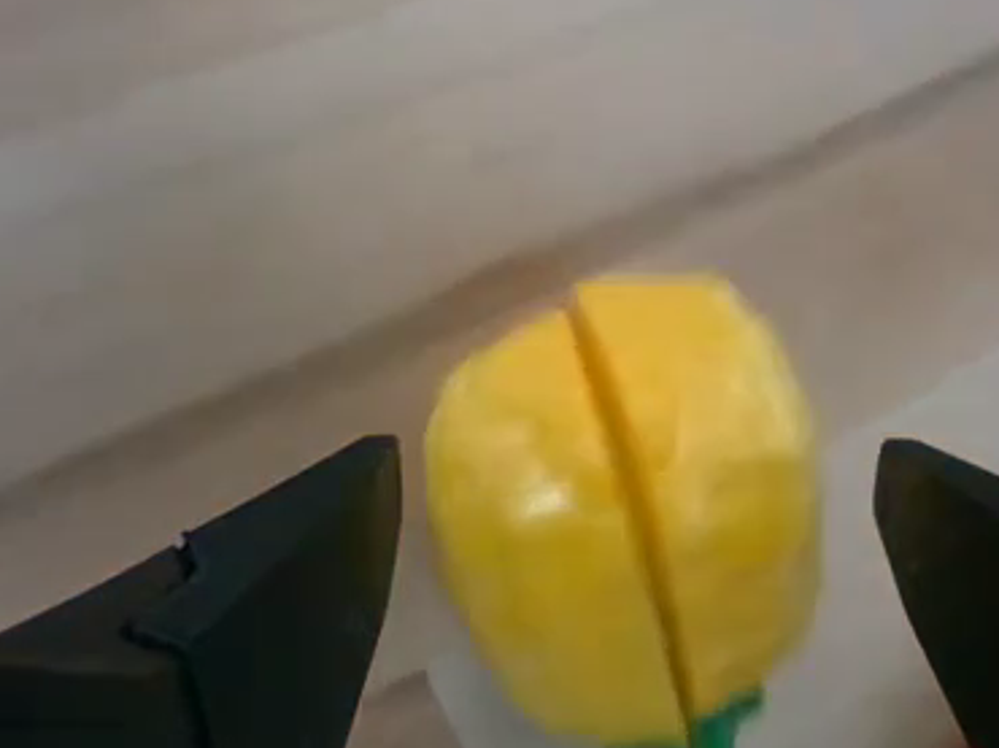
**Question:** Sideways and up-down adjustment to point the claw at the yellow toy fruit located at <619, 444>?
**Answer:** left 0.4 cm and up 1.2 cm

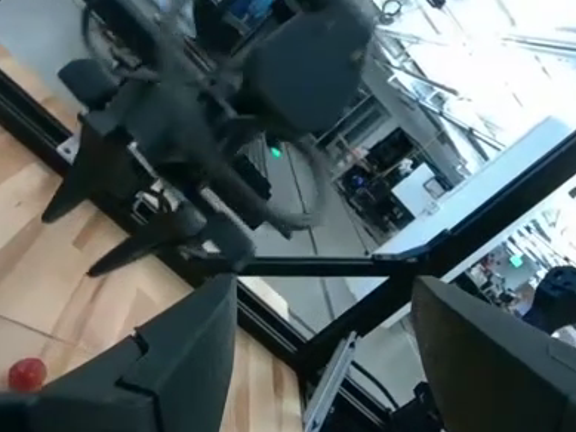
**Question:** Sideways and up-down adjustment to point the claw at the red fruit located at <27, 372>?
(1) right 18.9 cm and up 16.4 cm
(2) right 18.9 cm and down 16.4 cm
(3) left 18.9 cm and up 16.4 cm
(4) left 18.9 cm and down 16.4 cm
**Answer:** (4)

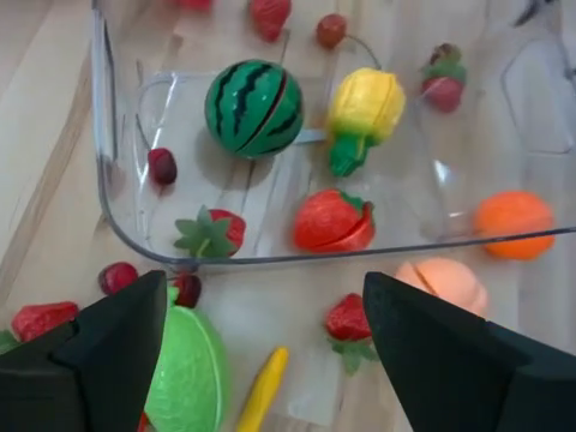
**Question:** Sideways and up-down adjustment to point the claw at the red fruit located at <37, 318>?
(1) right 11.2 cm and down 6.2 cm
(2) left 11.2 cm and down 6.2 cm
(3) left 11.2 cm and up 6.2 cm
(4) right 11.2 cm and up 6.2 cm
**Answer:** (2)

